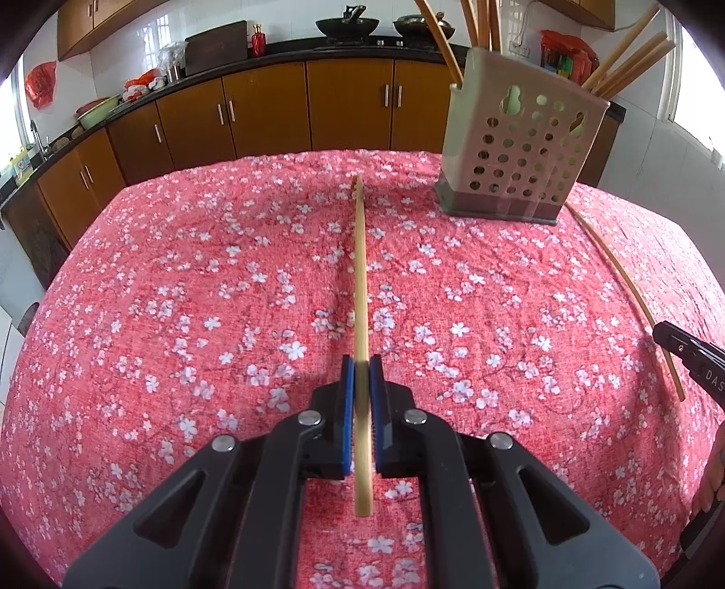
Operator: Check which of pixel column 234, row 135 and the perforated holder near column 521, row 154 is farther from the camera.
Robot: pixel column 234, row 135
Operator: Could you work out the distance between the floral tablecloth near column 181, row 295 and the perforated holder near column 521, row 154?
Robot: 10.6 inches
Operator: More than 2.1 inches between the camera and pixel column 523, row 421? Reply YES or NO.
Robot: YES
Operator: The floral tablecloth near column 181, row 295 is how far from the camera?
Robot: 6.3 inches
Operator: Pixel column 470, row 195 and pixel column 523, row 421: distance?
Robot: 6.8 inches
Operator: How far is pixel column 240, row 306 located from pixel column 234, row 135?
Robot: 50.0 inches
